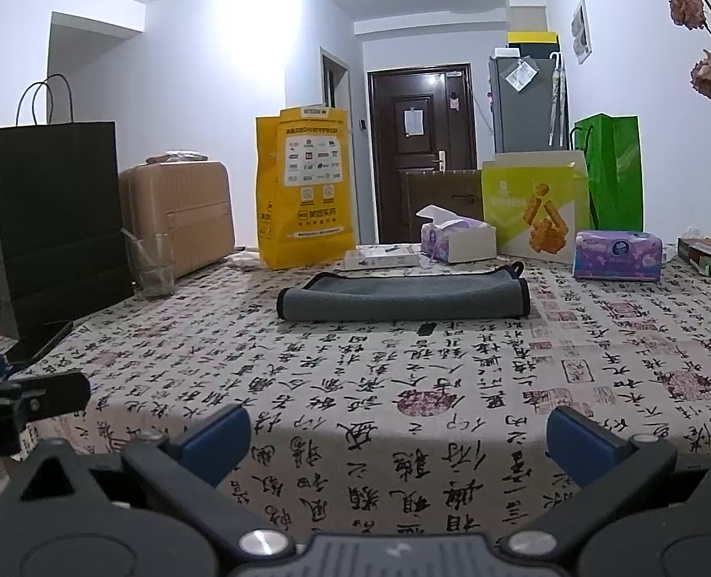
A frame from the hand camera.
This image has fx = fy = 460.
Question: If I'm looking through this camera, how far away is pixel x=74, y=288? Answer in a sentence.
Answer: The depth of pixel x=74, y=288 is 643mm.

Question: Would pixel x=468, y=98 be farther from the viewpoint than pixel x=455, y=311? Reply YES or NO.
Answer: YES.

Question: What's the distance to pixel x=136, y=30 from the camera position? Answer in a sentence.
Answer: The scene depth at pixel x=136, y=30 is 3071mm.

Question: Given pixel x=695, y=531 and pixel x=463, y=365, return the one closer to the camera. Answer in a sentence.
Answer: Of pixel x=695, y=531 and pixel x=463, y=365, nearest the camera position is pixel x=695, y=531.

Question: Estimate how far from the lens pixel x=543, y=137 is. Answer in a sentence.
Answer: The distance from the camera to pixel x=543, y=137 is 3030mm.

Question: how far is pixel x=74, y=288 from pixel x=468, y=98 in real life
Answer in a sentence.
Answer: The direct distance between pixel x=468, y=98 and pixel x=74, y=288 works out to 4787mm.

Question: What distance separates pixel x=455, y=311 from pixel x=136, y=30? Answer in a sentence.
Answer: Going straight from pixel x=455, y=311 to pixel x=136, y=30 covers 3926mm.

